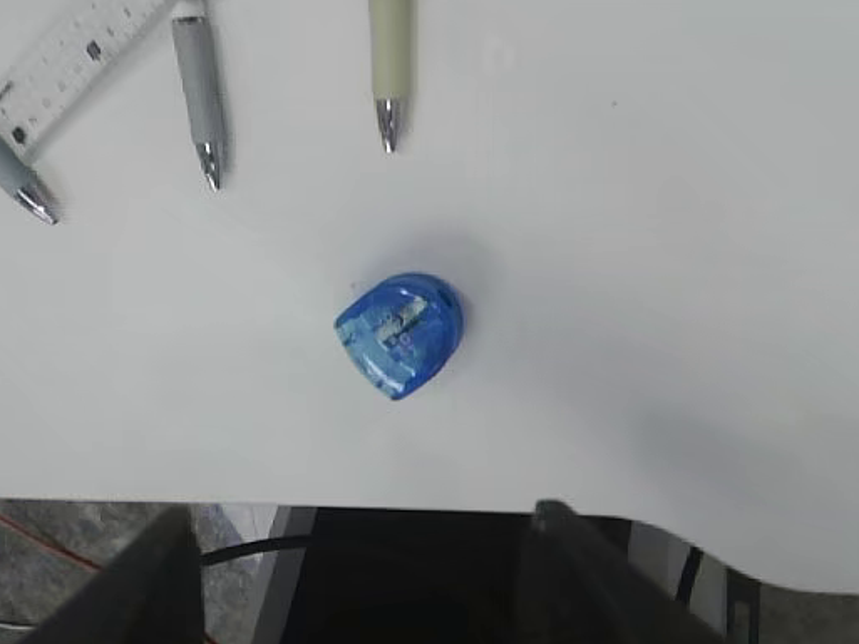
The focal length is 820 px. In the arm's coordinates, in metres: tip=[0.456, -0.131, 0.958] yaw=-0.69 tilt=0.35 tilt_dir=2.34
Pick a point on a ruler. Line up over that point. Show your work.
Ruler: pixel (109, 17)
Where the gripper would land: (520, 247)
Offset right in the image ~ -0.147 m
Offset up in the image ~ 0.068 m
Image right, in the arm's axes = (cos(yaw), sin(yaw)) = (cos(-0.69), sin(-0.69)) = (0.771, -0.637)
Image up, in the arm's axes = (-sin(yaw), cos(yaw)) = (0.637, 0.771)
Move = offset right * image right + offset up * image up = -0.147 * (0.771, -0.637) + 0.068 * (0.637, 0.771) = (-0.070, 0.146) m
Goal = tip + move = (0.456, -0.131) + (-0.070, 0.146) = (0.386, 0.015) m
Distance to move = sqrt((-0.070)**2 + 0.146**2) = 0.162 m
Already lined up (within 0.02 m)? 0.162 >= 0.02, so no
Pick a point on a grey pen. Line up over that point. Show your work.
Grey pen: pixel (22, 181)
Where the gripper would land: (520, 247)
Offset right in the image ~ -0.187 m
Offset up in the image ~ 0.011 m
Image right, in the arm's axes = (cos(yaw), sin(yaw)) = (cos(-0.69), sin(-0.69)) = (0.771, -0.637)
Image up, in the arm's axes = (-sin(yaw), cos(yaw)) = (0.637, 0.771)
Move = offset right * image right + offset up * image up = -0.187 * (0.771, -0.637) + 0.011 * (0.637, 0.771) = (-0.137, 0.128) m
Goal = tip + move = (0.456, -0.131) + (-0.137, 0.128) = (0.319, -0.003) m
Distance to move = sqrt((-0.137)**2 + 0.128**2) = 0.187 m
Already lined up (within 0.02 m)? 0.187 >= 0.02, so no
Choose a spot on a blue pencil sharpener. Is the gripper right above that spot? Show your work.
Blue pencil sharpener: pixel (402, 328)
Where the gripper would land: (520, 247)
Offset right in the image ~ -0.034 m
Offset up in the image ~ -0.026 m
Image right, in the arm's axes = (cos(yaw), sin(yaw)) = (cos(-0.69), sin(-0.69)) = (0.771, -0.637)
Image up, in the arm's axes = (-sin(yaw), cos(yaw)) = (0.637, 0.771)
Move = offset right * image right + offset up * image up = -0.034 * (0.771, -0.637) + (-0.026) * (0.637, 0.771) = (-0.043, 0.002) m
Goal = tip + move = (0.456, -0.131) + (-0.043, 0.002) = (0.413, -0.129) m
Distance to move = sqrt((-0.043)**2 + 0.002**2) = 0.043 m
Lined up (within 0.02 m)? 0.043 >= 0.02, so no
